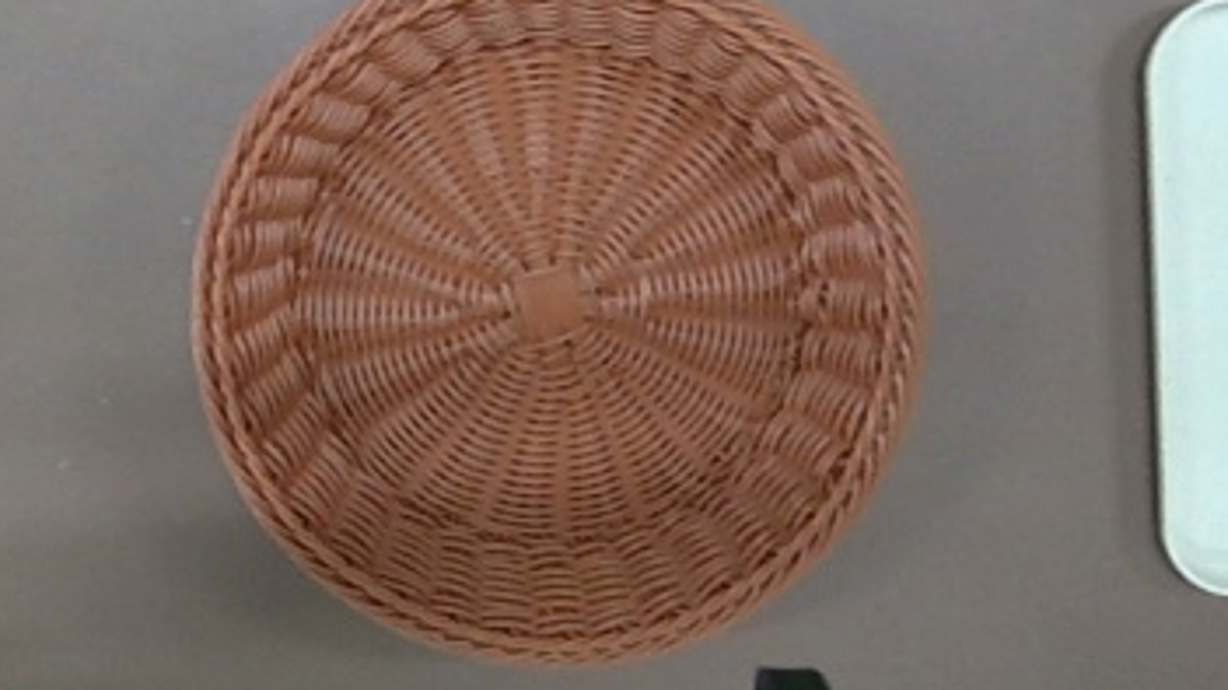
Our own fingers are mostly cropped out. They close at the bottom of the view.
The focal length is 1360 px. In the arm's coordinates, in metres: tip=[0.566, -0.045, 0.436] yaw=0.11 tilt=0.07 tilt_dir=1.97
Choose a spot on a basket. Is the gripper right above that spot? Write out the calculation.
Basket: pixel (554, 295)
Spot straight below the gripper: (451, 279)
Gap right in the picture ≈ 0.045 m
Gap up in the picture ≈ -0.007 m
Picture right, in the arm's axes = (cos(yaw), sin(yaw)) = (cos(0.11), sin(0.11)) = (0.994, 0.110)
Picture up, in the arm's axes = (-sin(yaw), cos(yaw)) = (-0.110, 0.994)
Move = gap right × picture right + gap up × picture up = 0.045 × (0.994, 0.110) + (-0.007) × (-0.110, 0.994) = (0.045, -0.002) m
New position = tip + move = (0.566, -0.045) + (0.045, -0.002) = (0.611, -0.047) m
Distance to move = √(0.045² + (-0.002)²) = 0.045 m
Lined up (within 0.02 m)? 0.045 ≥ 0.02, so no
